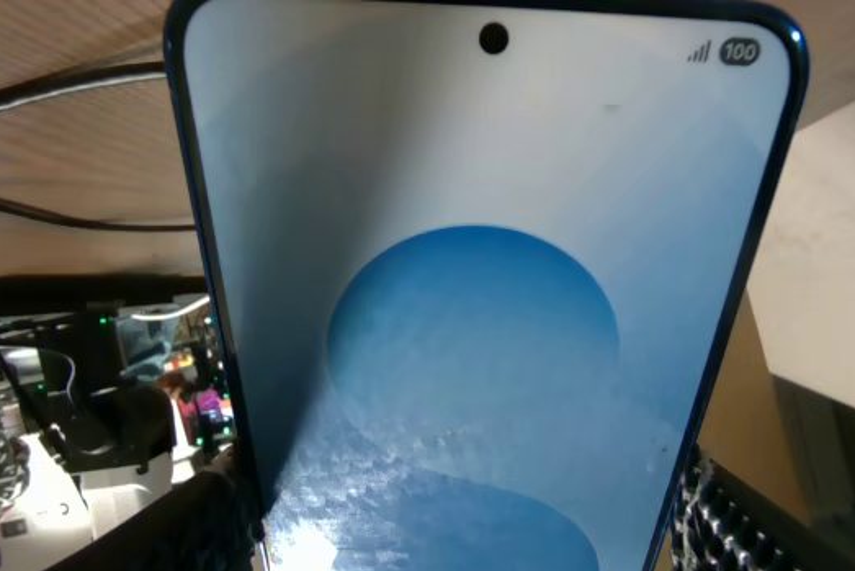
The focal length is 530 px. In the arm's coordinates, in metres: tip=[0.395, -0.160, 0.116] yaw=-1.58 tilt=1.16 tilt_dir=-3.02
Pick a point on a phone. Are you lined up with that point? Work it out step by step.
Phone: pixel (483, 169)
Where the gripper would land if lowered straight down: (465, 482)
Offset right in the picture ≈ 0.016 m
Offset up in the picture ≈ 0.026 m
Picture right, in the arm's axes = (cos(yaw), sin(yaw)) = (cos(-1.58), sin(-1.58)) = (-0.009, -1.000)
Picture up, in the arm's axes = (-sin(yaw), cos(yaw)) = (1.000, -0.009)
Move = offset right × picture right + offset up × picture up = 0.016 × (-0.009, -1.000) + 0.026 × (1.000, -0.009) = (0.026, -0.016) m
Target = tip + move = (0.395, -0.160) + (0.026, -0.016) = (0.421, -0.176) m
Length of the move = √(0.026² + (-0.016)²) = 0.031 m
Lined up (within 0.02 m)? 0.031 ≥ 0.02, so no
